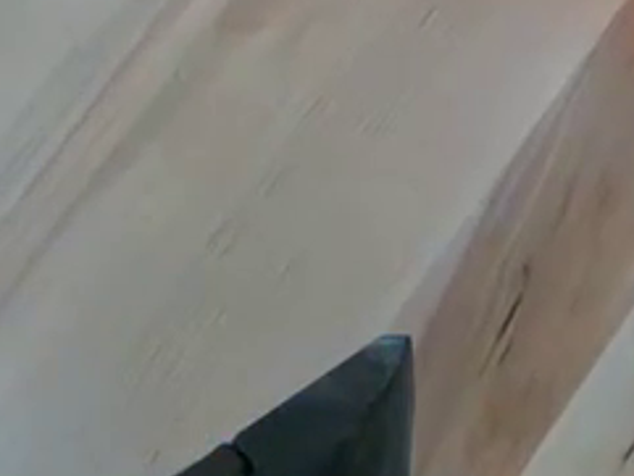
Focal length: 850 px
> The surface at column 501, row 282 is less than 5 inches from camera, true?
nope
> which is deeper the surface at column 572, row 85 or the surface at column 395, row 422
the surface at column 572, row 85
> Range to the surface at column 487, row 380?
7.5 inches
